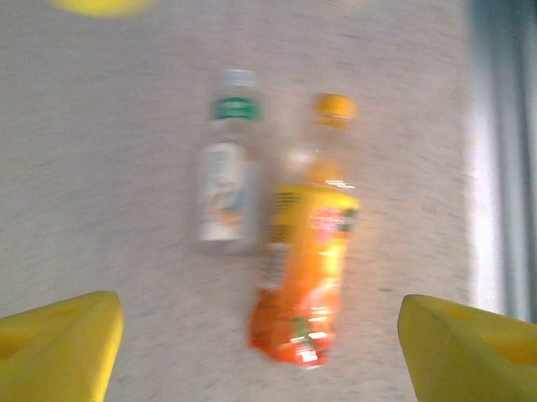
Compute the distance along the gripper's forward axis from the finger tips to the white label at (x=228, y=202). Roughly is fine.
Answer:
Roughly 17 centimetres.
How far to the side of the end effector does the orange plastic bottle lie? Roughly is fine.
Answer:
For the orange plastic bottle: 4 centimetres right.
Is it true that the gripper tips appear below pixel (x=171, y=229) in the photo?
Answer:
Yep.
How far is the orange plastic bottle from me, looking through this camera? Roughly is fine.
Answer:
Depth: 25 centimetres.
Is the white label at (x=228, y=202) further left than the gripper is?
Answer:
yep
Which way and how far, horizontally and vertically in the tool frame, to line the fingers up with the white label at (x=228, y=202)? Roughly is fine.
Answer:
Go 2 centimetres left and 6 centimetres down.
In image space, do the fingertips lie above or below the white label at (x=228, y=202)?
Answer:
In the picture, the fingertips are below the white label at (x=228, y=202).
